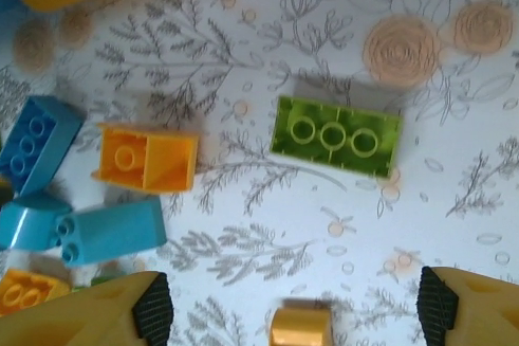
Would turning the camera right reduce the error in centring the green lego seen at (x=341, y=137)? yes
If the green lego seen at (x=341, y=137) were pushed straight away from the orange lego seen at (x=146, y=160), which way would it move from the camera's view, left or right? right
